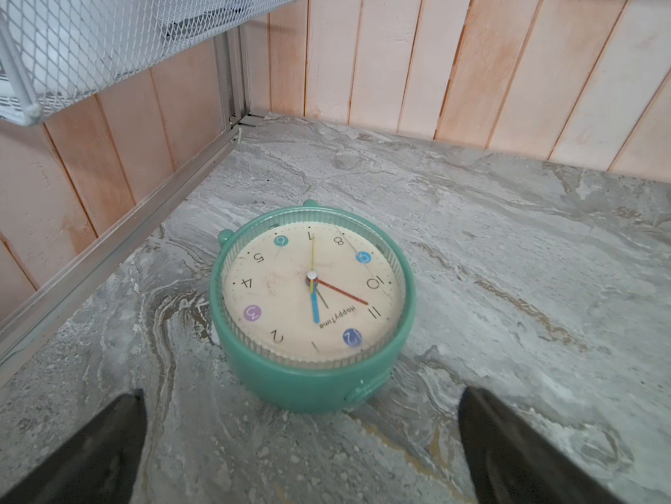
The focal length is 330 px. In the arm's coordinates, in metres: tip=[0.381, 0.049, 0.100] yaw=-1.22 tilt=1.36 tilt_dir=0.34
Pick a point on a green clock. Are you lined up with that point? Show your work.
Green clock: pixel (311, 295)
Going straight down, the gripper lands at: (299, 498)
Offset right in the picture ≈ 0.007 m
Offset up in the picture ≈ 0.076 m
Picture right, in the arm's axes = (cos(yaw), sin(yaw)) = (cos(-1.22), sin(-1.22)) = (0.344, -0.939)
Picture up, in the arm's axes = (-sin(yaw), cos(yaw)) = (0.939, 0.344)
Move = offset right × picture right + offset up × picture up = 0.007 × (0.344, -0.939) + 0.076 × (0.939, 0.344) = (0.074, 0.020) m
New position = tip + move = (0.381, 0.049) + (0.074, 0.020) = (0.455, 0.069) m
Length of the move = √(0.074² + 0.020²) = 0.077 m
Lined up (within 0.02 m)? 0.077 ≥ 0.02, so no
